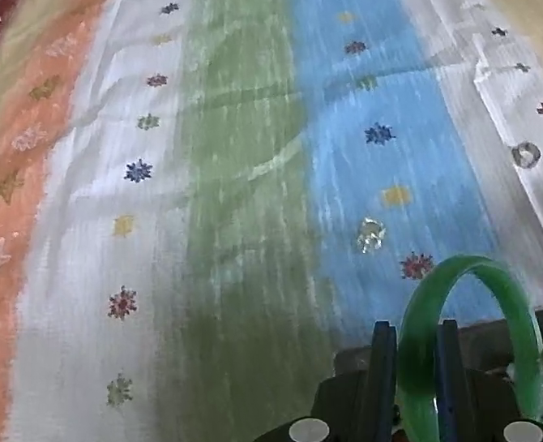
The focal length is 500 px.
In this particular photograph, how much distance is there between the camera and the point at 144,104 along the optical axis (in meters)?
0.432

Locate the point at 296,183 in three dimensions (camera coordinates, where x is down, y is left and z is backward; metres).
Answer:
(-0.026, -0.017, -0.353)

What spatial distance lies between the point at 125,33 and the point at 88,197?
8.98 inches

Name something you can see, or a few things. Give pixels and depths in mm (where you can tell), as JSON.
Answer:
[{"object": "striped cloth", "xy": [244, 129], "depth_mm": 395}, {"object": "green bangle", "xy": [469, 332]}]

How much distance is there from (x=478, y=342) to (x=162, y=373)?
17.5cm

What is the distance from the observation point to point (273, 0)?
50.5 cm

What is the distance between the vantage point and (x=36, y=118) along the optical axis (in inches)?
17.59

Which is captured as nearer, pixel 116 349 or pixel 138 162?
pixel 116 349

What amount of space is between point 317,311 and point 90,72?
34.9 centimetres

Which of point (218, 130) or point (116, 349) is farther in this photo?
point (218, 130)

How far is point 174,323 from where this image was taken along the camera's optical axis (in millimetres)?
295

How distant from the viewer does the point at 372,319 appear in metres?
0.281

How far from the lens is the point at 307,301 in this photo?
294 mm

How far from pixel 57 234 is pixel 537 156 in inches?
14.32

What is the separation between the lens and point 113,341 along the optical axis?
0.293 meters

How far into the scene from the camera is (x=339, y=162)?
35.9 cm

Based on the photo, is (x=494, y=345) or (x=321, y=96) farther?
(x=321, y=96)

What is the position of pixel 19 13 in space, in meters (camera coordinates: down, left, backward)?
(-0.283, 0.384, -0.610)
